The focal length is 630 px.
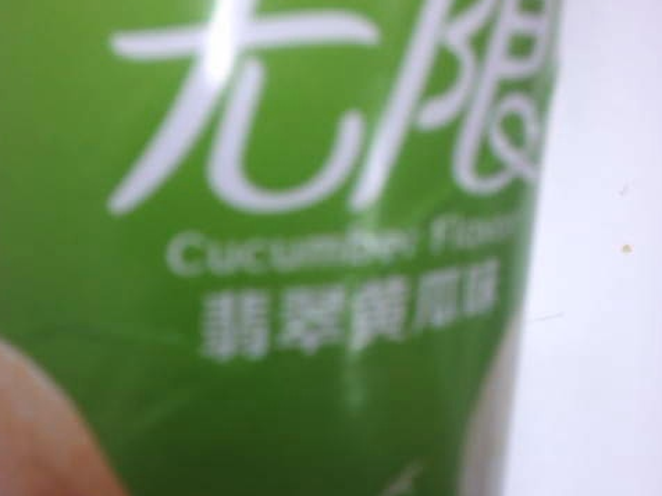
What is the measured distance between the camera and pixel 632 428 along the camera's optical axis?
0.249 metres

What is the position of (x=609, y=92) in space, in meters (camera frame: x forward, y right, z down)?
(0.254, 0.109, -0.061)

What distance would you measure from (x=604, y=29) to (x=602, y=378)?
0.137 m

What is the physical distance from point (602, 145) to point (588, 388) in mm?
96

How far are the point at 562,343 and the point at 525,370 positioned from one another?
0.018m

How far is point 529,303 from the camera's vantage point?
25.6 centimetres

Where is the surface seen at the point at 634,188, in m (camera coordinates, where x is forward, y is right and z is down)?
(0.252, 0.118, -0.023)

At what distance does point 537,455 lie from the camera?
0.832ft

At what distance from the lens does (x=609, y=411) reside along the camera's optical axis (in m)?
0.250

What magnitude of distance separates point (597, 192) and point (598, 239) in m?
0.019

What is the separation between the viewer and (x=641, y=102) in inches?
9.93

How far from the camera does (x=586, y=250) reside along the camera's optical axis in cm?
25.4

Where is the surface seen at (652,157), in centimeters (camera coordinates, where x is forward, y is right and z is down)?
(25.1, 12.5, -3.5)

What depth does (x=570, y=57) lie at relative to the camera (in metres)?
0.257

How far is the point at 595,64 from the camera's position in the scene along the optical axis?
0.255m

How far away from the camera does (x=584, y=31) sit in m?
0.257
